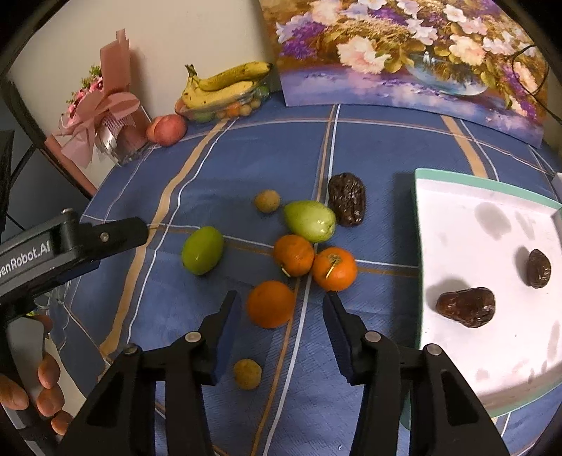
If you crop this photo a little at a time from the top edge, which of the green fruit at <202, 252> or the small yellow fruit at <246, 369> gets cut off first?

The green fruit.

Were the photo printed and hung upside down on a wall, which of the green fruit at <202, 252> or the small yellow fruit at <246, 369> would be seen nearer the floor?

The green fruit.

